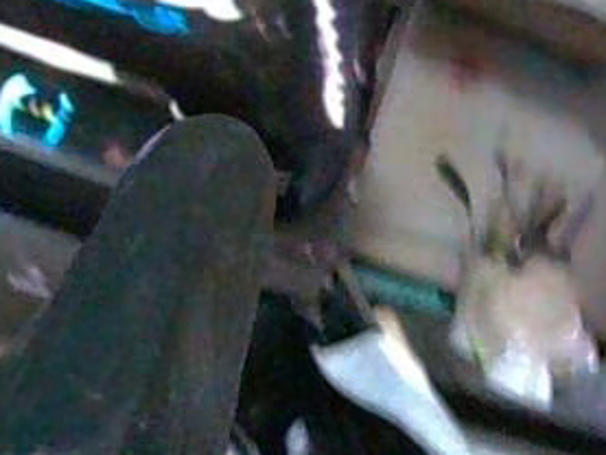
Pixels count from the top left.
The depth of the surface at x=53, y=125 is 57.1cm.
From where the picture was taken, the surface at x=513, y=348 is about 115.1cm away.
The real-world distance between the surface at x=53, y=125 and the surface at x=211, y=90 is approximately 9.9cm.
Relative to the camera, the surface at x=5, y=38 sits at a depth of 56.3cm.
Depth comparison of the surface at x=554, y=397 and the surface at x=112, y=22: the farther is the surface at x=554, y=397.
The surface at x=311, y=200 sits 60.7cm from the camera.
